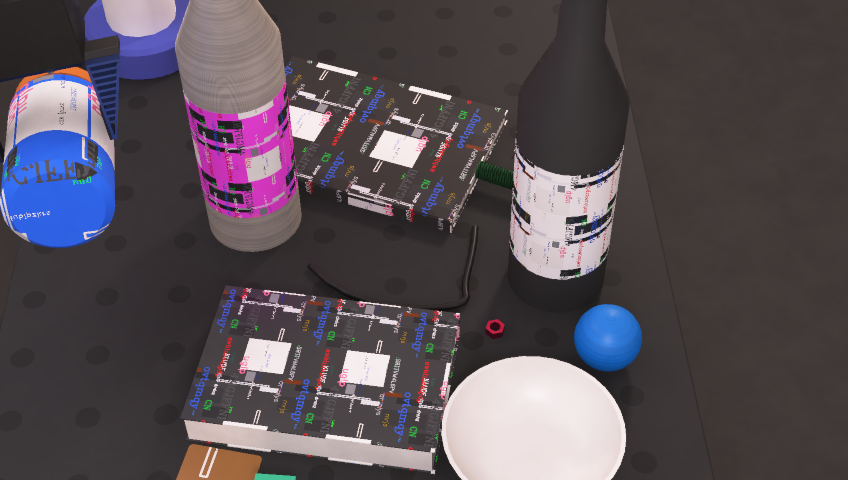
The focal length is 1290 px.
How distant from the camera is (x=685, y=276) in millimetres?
1815

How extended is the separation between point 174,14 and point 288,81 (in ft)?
0.419

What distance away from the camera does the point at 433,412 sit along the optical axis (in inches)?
35.39

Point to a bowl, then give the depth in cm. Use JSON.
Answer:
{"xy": [533, 423], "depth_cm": 92.1}

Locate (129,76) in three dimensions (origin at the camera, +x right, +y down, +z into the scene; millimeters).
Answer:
(-268, -149, 1172)

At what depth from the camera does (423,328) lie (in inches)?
37.34

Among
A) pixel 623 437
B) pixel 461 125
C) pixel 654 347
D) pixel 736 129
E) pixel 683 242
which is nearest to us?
pixel 623 437

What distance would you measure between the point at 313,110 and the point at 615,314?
0.352 m

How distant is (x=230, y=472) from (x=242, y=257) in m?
0.201

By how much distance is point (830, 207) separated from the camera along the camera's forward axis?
1901mm

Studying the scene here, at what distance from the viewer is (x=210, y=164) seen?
0.974 m

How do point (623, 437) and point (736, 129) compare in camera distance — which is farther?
point (736, 129)

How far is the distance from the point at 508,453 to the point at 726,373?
86.8 cm

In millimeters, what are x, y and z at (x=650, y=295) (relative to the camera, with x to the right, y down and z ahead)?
(177, 43, 1004)

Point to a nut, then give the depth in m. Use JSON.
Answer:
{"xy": [495, 325], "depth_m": 0.982}

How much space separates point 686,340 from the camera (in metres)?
1.740

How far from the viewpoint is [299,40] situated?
1215mm

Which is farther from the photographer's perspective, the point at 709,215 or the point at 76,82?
the point at 709,215

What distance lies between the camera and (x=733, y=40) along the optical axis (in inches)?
85.02
